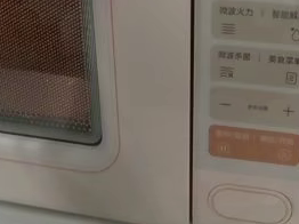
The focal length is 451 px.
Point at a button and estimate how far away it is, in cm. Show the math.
Position in the image: (250, 205)
Edges: (207, 199), (291, 211)
Span in the image = sqrt((291 - 207)**2 + (211 - 199)**2) = 85 px
Real span ~ 5.7 cm
Distance from the camera = focal length * real span / span in the image = 451 * 5.7 / 85 = 30.2 cm
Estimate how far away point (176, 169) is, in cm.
30.6
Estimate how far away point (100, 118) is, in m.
0.305
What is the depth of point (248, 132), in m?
0.283
